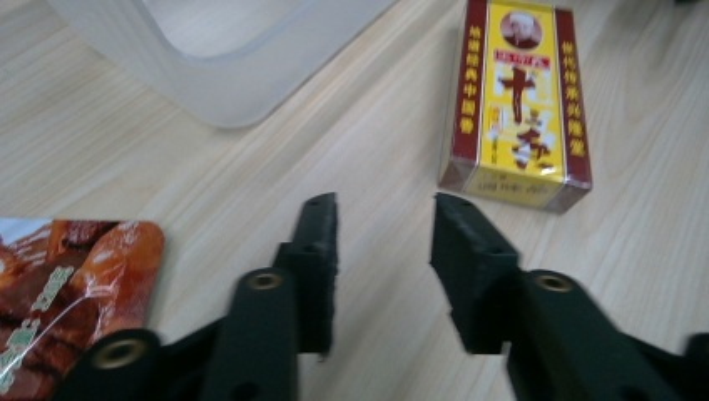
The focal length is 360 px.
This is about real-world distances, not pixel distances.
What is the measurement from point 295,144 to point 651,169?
0.178 m

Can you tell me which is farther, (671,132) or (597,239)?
(671,132)

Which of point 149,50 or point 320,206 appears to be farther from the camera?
point 149,50

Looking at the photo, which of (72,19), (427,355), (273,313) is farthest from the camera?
(72,19)

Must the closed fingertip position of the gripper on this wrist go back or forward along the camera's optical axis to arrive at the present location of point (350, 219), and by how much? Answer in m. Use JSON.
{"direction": "forward", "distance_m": 0.048}

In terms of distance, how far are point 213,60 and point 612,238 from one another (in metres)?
0.184

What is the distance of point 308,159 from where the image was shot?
0.577ft

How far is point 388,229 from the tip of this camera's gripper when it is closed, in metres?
0.047

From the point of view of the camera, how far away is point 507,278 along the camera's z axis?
0.075m

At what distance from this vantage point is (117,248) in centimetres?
14.3

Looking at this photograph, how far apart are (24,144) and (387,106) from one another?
179 mm

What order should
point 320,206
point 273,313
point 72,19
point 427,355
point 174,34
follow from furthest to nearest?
point 174,34, point 72,19, point 427,355, point 320,206, point 273,313

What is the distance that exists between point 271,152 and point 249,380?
0.458 feet

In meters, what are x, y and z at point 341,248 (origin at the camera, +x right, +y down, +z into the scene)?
(-0.005, 0.020, 0.155)

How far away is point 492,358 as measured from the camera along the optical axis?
13.6cm

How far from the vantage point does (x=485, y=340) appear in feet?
0.257

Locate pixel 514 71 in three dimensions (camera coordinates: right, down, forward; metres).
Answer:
(0.077, -0.063, 0.175)

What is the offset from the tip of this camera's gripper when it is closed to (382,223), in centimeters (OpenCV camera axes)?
(0.2, 0.2, 4.8)

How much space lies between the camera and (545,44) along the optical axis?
0.185m

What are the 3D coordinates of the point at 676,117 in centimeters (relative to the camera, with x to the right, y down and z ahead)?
(17.6, -4.5, 19.7)

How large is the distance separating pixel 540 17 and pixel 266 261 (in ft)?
0.627

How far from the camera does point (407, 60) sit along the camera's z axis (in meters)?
0.211

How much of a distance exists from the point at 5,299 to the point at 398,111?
18.2 cm

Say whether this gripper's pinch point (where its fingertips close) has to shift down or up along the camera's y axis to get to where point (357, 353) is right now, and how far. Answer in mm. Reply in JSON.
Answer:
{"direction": "down", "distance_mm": 50}

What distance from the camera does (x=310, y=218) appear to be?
0.089m

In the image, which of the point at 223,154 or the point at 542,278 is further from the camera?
the point at 223,154

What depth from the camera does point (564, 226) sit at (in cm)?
16.3
